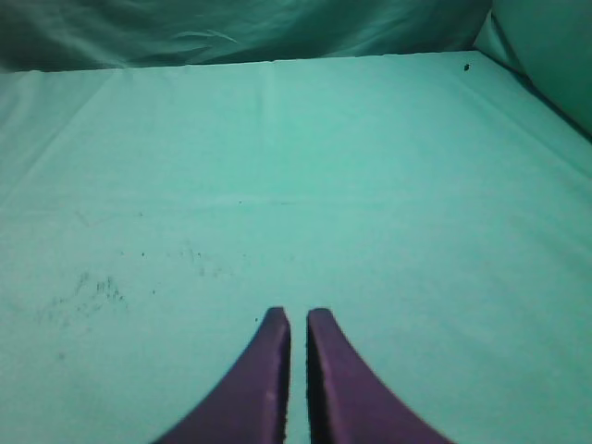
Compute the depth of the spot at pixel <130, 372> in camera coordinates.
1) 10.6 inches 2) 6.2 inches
1
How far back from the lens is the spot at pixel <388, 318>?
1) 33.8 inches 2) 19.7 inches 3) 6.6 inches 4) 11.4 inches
4
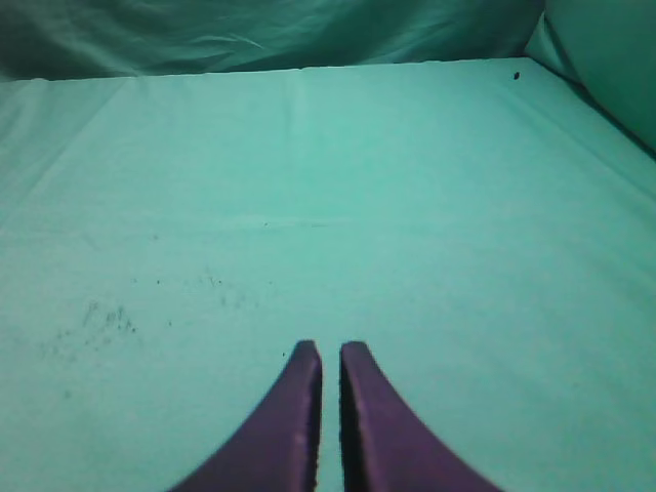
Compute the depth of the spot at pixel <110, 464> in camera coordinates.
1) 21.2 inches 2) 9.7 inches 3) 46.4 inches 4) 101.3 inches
2
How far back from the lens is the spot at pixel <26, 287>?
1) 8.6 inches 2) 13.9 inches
2
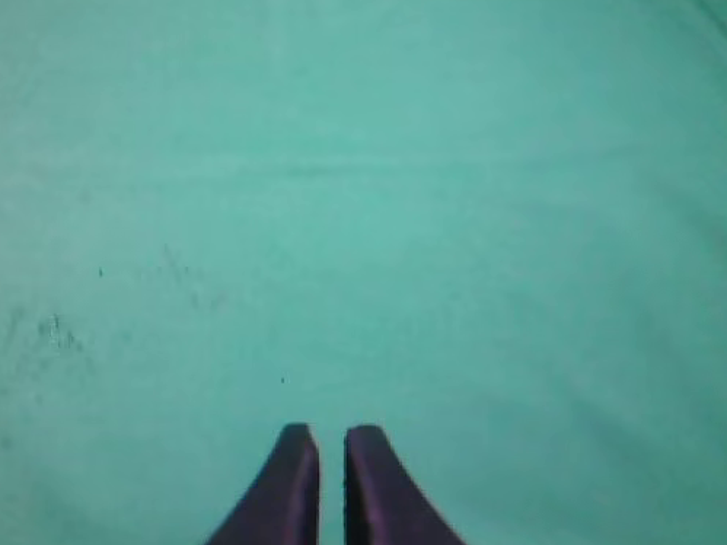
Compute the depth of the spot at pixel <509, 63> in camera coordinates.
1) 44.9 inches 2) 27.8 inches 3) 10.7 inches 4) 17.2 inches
4
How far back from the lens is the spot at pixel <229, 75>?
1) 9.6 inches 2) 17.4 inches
2
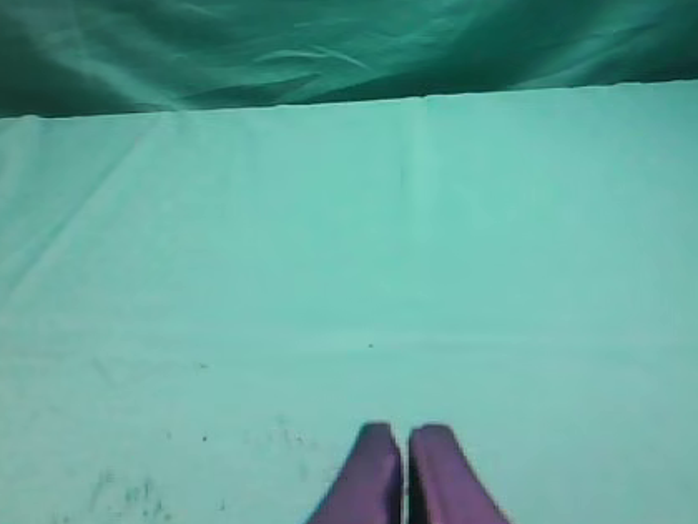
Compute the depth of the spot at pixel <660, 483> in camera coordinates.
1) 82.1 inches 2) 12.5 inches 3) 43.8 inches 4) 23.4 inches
2
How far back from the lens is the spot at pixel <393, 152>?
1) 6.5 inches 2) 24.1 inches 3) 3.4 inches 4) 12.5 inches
2
